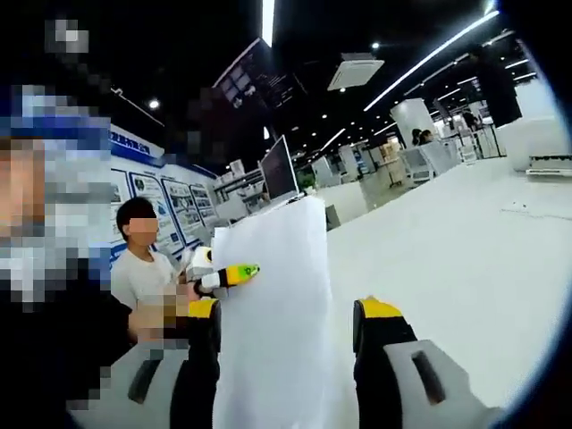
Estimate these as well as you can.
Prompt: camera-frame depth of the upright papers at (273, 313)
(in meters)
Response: 0.210 m

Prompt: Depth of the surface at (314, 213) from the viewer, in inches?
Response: 9.2 in

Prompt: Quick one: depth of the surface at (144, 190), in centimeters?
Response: 179.5 cm

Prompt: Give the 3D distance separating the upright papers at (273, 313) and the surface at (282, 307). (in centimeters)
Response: 1.6 cm

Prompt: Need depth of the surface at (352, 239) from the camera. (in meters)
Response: 0.458 m

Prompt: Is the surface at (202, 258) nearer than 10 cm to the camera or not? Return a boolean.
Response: false

